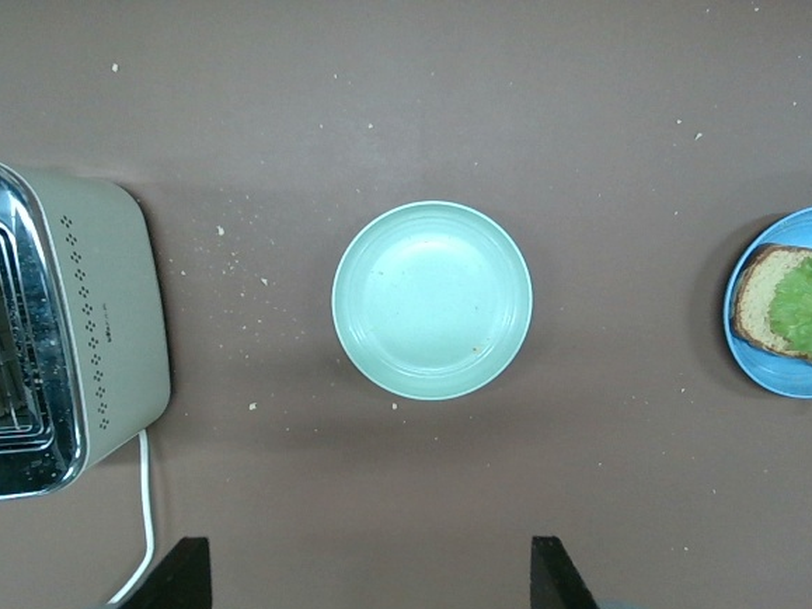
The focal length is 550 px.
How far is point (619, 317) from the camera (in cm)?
56.6
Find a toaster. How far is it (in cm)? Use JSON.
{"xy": [61, 354], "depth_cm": 38.4}
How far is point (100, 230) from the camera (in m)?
0.44
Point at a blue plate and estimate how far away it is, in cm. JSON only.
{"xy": [432, 300], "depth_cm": 55.6}
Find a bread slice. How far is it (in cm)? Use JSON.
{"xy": [772, 260], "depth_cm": 53.2}
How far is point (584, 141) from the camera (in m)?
0.53
